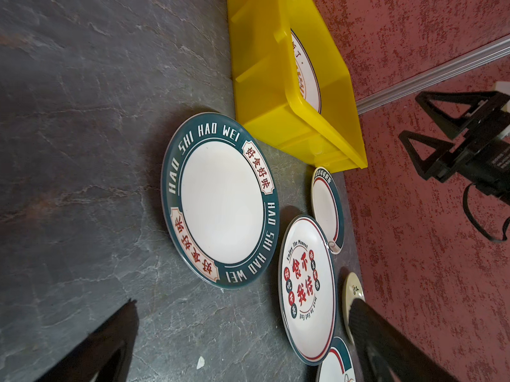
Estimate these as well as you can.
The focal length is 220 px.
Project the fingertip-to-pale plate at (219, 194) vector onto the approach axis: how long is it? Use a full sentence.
For the fingertips to be even with the pale plate at (219, 194), the arm must advance 15.1 cm.
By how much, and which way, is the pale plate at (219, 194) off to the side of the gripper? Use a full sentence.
I need to move sideways to line up with the pale plate at (219, 194), and the move is 2.7 cm left.
